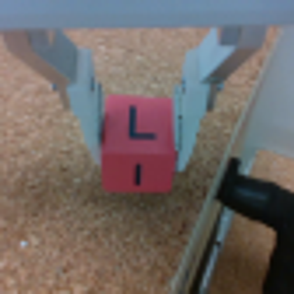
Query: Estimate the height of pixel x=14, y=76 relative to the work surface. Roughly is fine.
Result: approximately 0 inches
